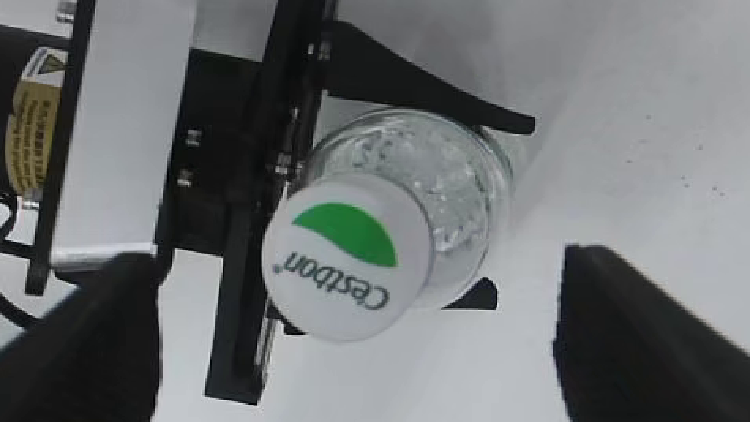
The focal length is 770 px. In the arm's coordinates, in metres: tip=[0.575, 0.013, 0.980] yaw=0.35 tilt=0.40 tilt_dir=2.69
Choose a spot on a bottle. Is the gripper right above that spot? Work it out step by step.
Bottle: pixel (393, 218)
Where the gripper would land: (397, 262)
Error right in the image ≈ -0.001 m
Error up in the image ≈ 0.008 m
Image right, in the arm's axes = (cos(yaw), sin(yaw)) = (cos(0.35), sin(0.35)) = (0.939, 0.343)
Image up, in the arm's axes = (-sin(yaw), cos(yaw)) = (-0.343, 0.939)
Move = error right * image right + error up * image up = -0.001 * (0.939, 0.343) + 0.008 * (-0.343, 0.939) = (-0.004, 0.007) m
New position = tip + move = (0.575, 0.013) + (-0.004, 0.007) = (0.571, 0.020) m
Length of the move = sqrt((-0.004)^2 + 0.007^2) = 0.008 m
Lined up (within 0.02 m)? 0.008 < 0.02, so yes
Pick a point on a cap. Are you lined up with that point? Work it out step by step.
Cap: pixel (349, 247)
Where the gripper would land: (397, 262)
Error right in the image ≈ -0.008 m
Error up in the image ≈ 0.003 m
Image right, in the arm's axes = (cos(yaw), sin(yaw)) = (cos(0.35), sin(0.35)) = (0.939, 0.343)
Image up, in the arm's axes = (-sin(yaw), cos(yaw)) = (-0.343, 0.939)
Move = error right * image right + error up * image up = -0.008 * (0.939, 0.343) + 0.003 * (-0.343, 0.939) = (-0.009, 0.000) m
New position = tip + move = (0.575, 0.013) + (-0.009, 0.000) = (0.566, 0.013) m
Length of the move = sqrt((-0.009)^2 + 0.000^2) = 0.009 m
Lined up (within 0.02 m)? 0.009 < 0.02, so yes
